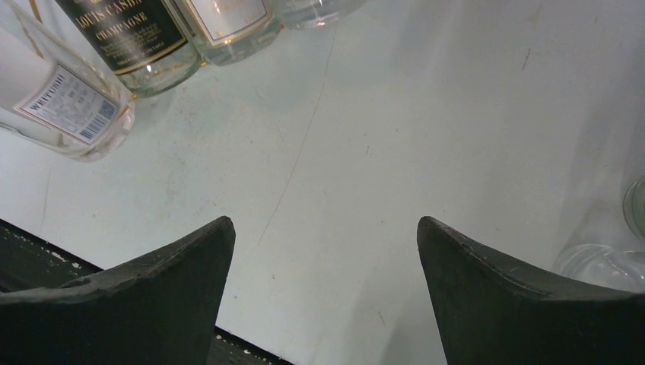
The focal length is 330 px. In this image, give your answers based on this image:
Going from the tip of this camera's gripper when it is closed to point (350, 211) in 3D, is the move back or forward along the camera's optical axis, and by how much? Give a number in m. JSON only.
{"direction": "forward", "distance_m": 0.192}

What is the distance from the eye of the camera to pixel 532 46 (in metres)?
0.344

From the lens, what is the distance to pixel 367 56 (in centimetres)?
35.6

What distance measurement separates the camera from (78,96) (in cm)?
27.0

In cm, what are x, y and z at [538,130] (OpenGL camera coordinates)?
(21.9, 5.4, -33.5)

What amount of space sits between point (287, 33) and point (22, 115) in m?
0.251

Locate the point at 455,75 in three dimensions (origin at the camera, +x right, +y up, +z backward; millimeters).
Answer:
(138, 114, -347)

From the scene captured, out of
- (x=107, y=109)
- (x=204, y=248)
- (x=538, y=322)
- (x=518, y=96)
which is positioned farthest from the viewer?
(x=518, y=96)

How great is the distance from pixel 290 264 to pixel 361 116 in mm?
173

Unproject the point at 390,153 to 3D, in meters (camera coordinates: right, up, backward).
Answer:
(0.068, 0.031, -0.344)

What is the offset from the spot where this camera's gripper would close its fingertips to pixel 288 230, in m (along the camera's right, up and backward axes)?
(-0.038, -0.032, -0.195)

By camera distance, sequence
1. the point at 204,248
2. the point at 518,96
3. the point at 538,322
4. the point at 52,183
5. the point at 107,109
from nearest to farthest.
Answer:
1. the point at 538,322
2. the point at 204,248
3. the point at 107,109
4. the point at 518,96
5. the point at 52,183

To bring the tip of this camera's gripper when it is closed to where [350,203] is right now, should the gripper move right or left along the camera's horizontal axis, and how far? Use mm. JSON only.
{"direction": "right", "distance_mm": 27}

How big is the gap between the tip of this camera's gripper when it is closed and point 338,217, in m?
0.194

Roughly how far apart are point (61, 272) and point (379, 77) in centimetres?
40.8

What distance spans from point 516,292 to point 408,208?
27.1 centimetres

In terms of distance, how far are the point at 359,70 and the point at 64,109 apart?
0.893 ft

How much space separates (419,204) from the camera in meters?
0.337

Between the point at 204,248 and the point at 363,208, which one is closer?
the point at 204,248

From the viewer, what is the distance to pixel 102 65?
376 millimetres

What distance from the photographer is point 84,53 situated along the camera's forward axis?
38.1 cm

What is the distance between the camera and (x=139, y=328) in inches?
2.99

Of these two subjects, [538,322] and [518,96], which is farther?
[518,96]

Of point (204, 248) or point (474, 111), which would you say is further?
point (474, 111)

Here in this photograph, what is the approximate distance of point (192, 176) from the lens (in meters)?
0.358

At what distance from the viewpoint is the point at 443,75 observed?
0.348 meters

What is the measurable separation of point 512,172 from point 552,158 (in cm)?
4.3
